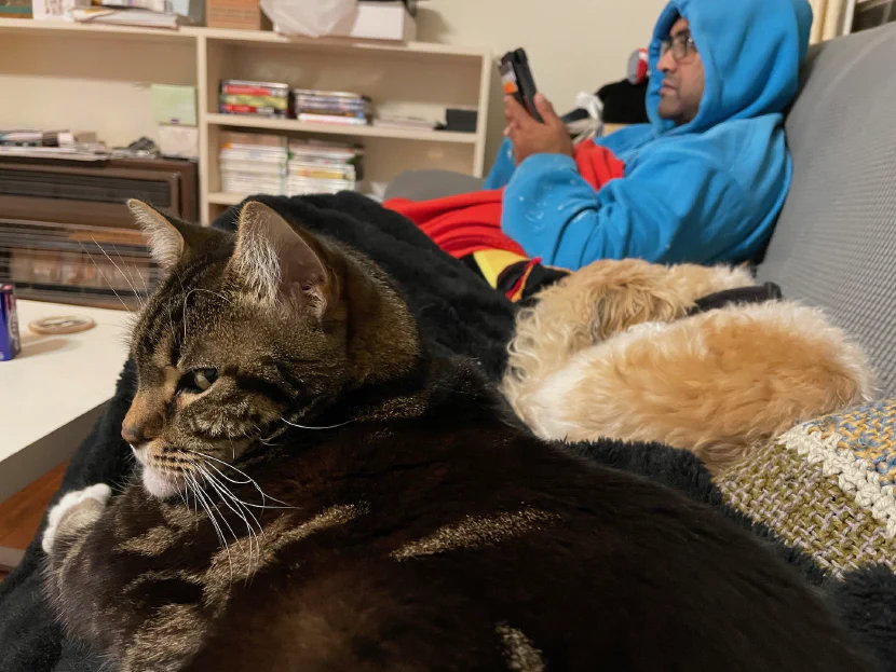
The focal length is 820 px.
Before I pick it up, is the phone in hand wider than 0.03 meters? Yes or no?
Yes.
Need depth of the shelf at (335, 129) from the camera. Round it. Reply in plain English.
The shelf at (335, 129) sits 2.0 meters from the camera.
How long is the shelf at (335, 129) from one end to the other? Round it. Reply in plain English.
A ruler laid along the shelf at (335, 129) would read about 0.7 meters.
Which one is farther, camera-wise: the round coaster or the phone in hand? Reply in plain English.
Between the round coaster and the phone in hand, the one lying at greater depth is the phone in hand.
How long would the round coaster be if I held it up to a ruler? Round it. Reply in plain English.
The actual length of the round coaster is close to 0.1 meters.
Please estimate how far the phone in hand at (519, 81) lies from the round coaster at (62, 325). Round it. Reply in plain English.
The actual distance between the phone in hand at (519, 81) and the round coaster at (62, 325) is close to 0.9 meters.
